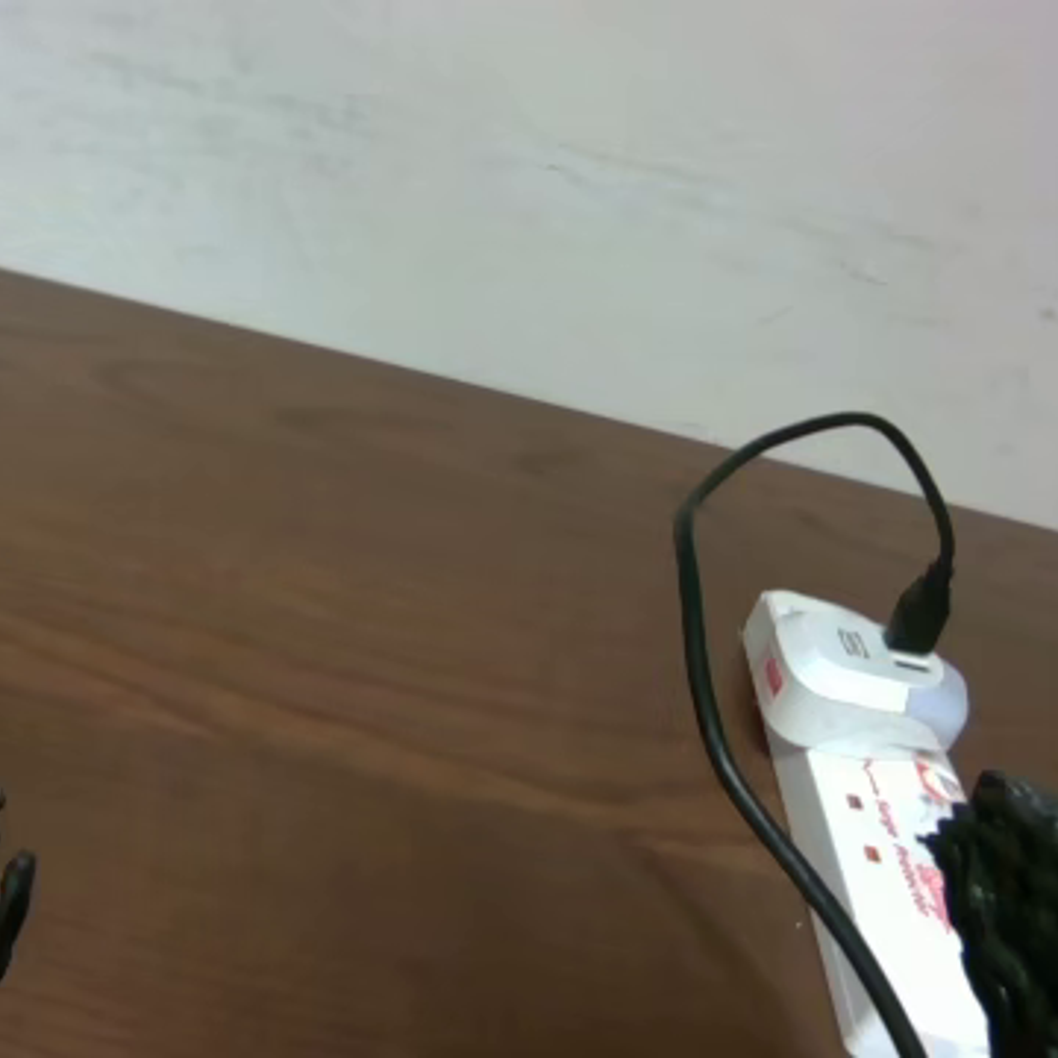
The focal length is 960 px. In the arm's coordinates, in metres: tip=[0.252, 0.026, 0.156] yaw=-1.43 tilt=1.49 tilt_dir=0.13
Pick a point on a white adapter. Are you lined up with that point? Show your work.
White adapter: at (859, 703)
Spot straight below the gripper: below the picture
Offset right in the picture ≈ 0.158 m
Offset up in the picture ≈ 0.191 m
Picture right, in the arm's axes = (cos(yaw), sin(yaw)) = (cos(-1.43), sin(-1.43)) = (0.140, -0.990)
Picture up, in the arm's axes = (-sin(yaw), cos(yaw)) = (0.990, 0.140)
Move = offset right * picture right + offset up * picture up = 0.158 * (0.140, -0.990) + 0.191 * (0.990, 0.140) = (0.211, -0.130) m
Target = tip + move = (0.252, 0.026) + (0.211, -0.130) = (0.463, -0.104) m
Length of the move = sqrt(0.211^2 + (-0.130)^2) = 0.248 m
Lined up (within 0.02 m)? 0.248 >= 0.02, so no
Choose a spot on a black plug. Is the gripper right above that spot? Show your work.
Black plug: at (918, 618)
Spot straight below the gripper: below the picture
Offset right in the picture ≈ 0.179 m
Offset up in the picture ≈ 0.212 m
Picture right, in the arm's axes = (cos(yaw), sin(yaw)) = (cos(-1.43), sin(-1.43)) = (0.140, -0.990)
Picture up, in the arm's axes = (-sin(yaw), cos(yaw)) = (0.990, 0.140)
Move = offset right * picture right + offset up * picture up = 0.179 * (0.140, -0.990) + 0.212 * (0.990, 0.140) = (0.235, -0.148) m
Target = tip + move = (0.252, 0.026) + (0.235, -0.148) = (0.487, -0.122) m
Length of the move = sqrt(0.235^2 + (-0.148)^2) = 0.278 m
Lined up (within 0.02 m)? 0.278 >= 0.02, so no
